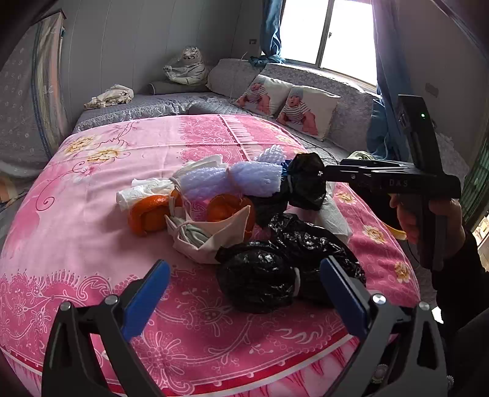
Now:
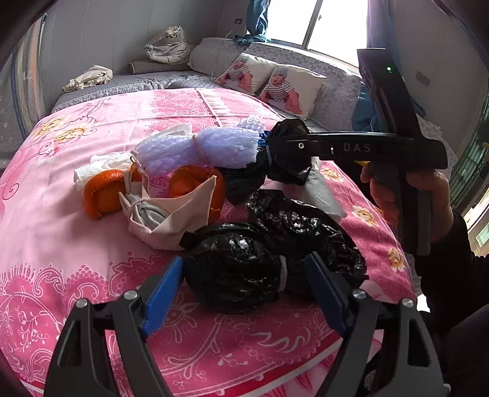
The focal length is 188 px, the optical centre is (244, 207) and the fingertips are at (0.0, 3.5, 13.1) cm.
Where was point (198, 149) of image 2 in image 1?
[232, 180]
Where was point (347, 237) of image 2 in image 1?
[350, 253]
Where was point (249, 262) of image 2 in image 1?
[273, 272]
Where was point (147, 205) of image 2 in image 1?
[192, 227]
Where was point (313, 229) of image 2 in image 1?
[322, 246]
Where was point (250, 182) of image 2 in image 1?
[274, 207]
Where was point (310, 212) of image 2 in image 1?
[320, 233]
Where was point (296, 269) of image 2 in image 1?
[308, 278]
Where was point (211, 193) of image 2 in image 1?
[246, 219]
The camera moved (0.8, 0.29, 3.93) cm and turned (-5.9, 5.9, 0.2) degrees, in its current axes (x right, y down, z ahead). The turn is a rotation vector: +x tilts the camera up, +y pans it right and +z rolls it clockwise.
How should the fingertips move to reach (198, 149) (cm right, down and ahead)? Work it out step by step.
In image 1: (232, 180)
Lens distortion: too large to triangulate
Depth by eye ≈ 17.2 cm
Right of the camera ≈ -4.4 cm
Down from the camera ≈ -5.6 cm
From the fingertips = (right, down, depth) − fingertips = (-4.4, -5.6, 17.2) − (0.0, 3.5, 13.1) = (-4.4, -9.1, 4.1) cm
Between the fingers? no
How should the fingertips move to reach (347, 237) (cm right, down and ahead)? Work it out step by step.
In image 1: (350, 253)
Lens distortion: too large to triangulate
Depth by eye ≈ 13.4 cm
Right of the camera ≈ 8.3 cm
Down from the camera ≈ 2.4 cm
From the fingertips = (right, down, depth) − fingertips = (8.3, 2.4, 13.4) − (0.0, 3.5, 13.1) = (8.3, -1.1, 0.3) cm
Between the fingers? no
